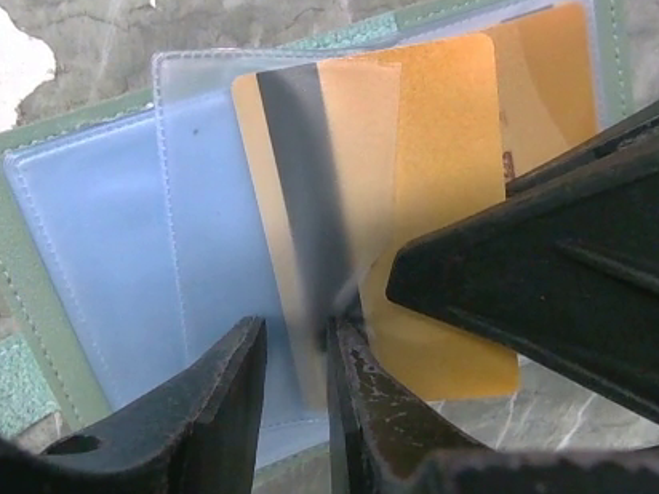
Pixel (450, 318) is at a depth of 13.2 cm.
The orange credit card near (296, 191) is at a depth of 13.8 cm.
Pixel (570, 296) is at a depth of 12.2 cm.
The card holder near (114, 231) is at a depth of 13.9 cm.
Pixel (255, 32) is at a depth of 13.9 cm.
